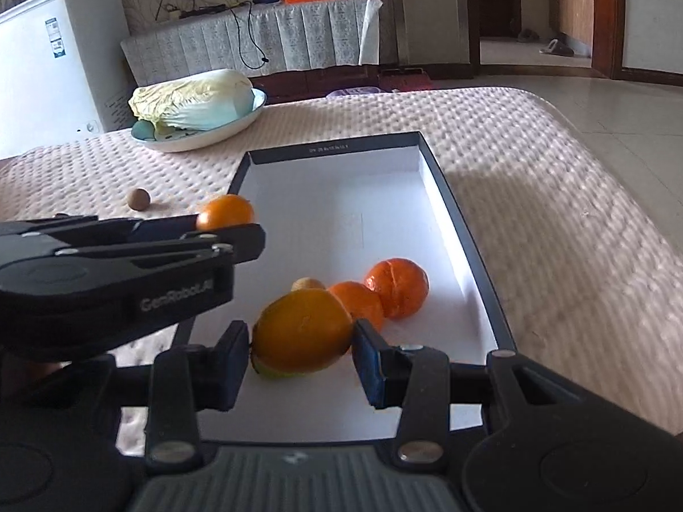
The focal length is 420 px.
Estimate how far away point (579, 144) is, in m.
0.402
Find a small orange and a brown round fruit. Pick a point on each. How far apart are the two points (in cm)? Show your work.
Small orange: pixel (400, 283), depth: about 23.8 cm
Brown round fruit: pixel (302, 333), depth: about 12.7 cm
Difference in the image plane: about 5.8 cm
Depth difference = 23.8 - 12.7 = 11.1 cm
Total distance = sqrt(difference in the image plane^2 + depth difference^2) = sqrt(5.8^2 + 11.1^2) = 12.5 cm
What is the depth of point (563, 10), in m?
2.490
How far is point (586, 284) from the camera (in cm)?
24.4
